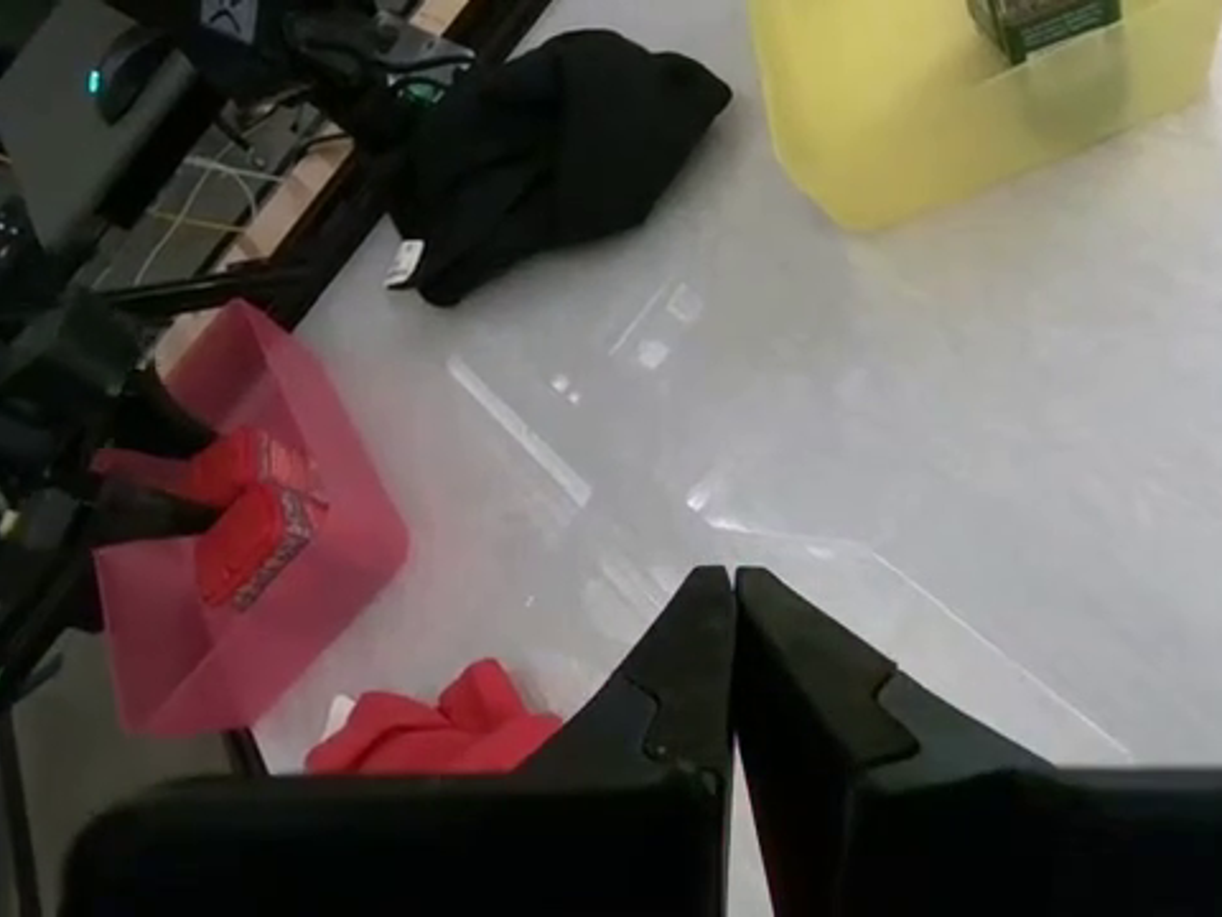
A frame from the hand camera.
> What sign is the yellow tray @ (912,123)'s horizontal offset from centre if rightward counts as positive, negative or positive?
positive
> Where would you grab the yellow tray @ (912,123), its left or right side, to pull it in toward the middle of the image?
left
